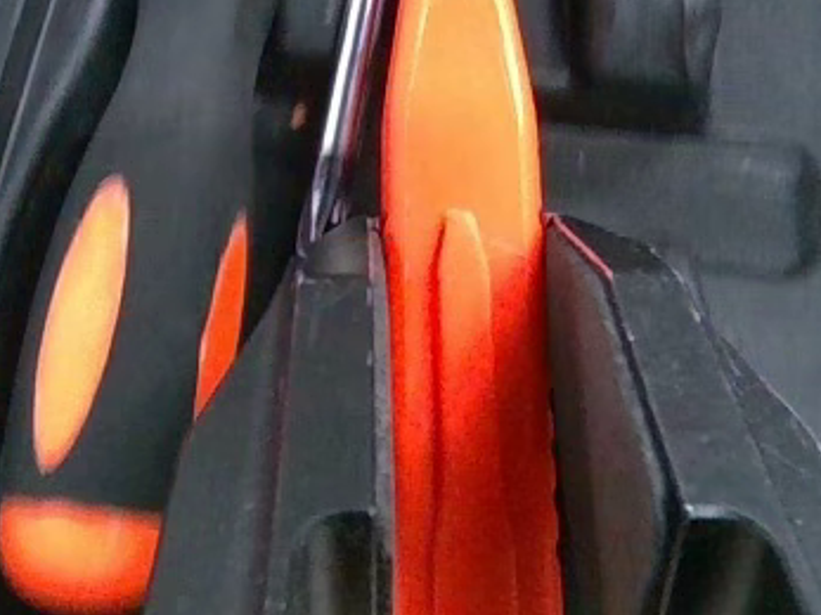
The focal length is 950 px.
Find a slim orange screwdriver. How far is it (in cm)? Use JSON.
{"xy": [462, 57], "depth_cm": 9.5}
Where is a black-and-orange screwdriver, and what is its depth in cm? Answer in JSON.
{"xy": [112, 339], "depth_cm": 9.8}
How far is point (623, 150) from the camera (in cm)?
12.1
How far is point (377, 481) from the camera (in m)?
0.061
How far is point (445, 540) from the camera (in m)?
0.085
